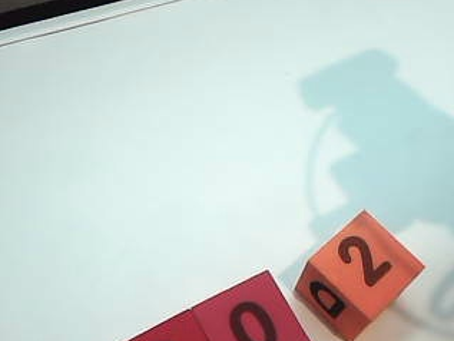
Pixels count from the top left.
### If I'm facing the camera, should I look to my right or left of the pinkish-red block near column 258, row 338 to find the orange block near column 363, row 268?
Left.

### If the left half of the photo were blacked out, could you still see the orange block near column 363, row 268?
Yes.

